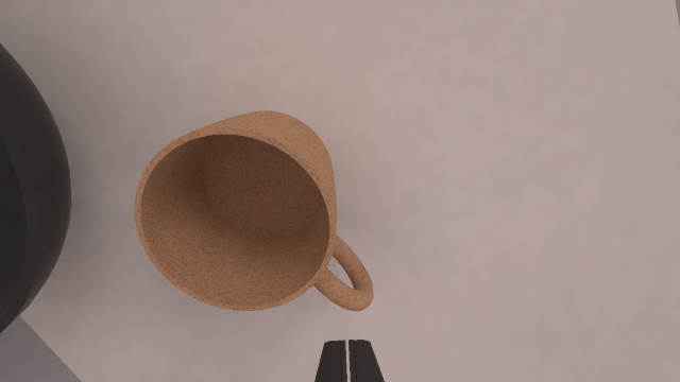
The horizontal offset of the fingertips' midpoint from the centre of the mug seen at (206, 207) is 53 mm.
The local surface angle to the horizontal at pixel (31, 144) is 85°.
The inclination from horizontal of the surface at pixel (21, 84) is 69°.
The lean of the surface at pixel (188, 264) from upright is 3°.
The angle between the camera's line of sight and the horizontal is 69°.
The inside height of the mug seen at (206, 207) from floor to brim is 57 mm.
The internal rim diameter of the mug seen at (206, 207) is 75 mm.
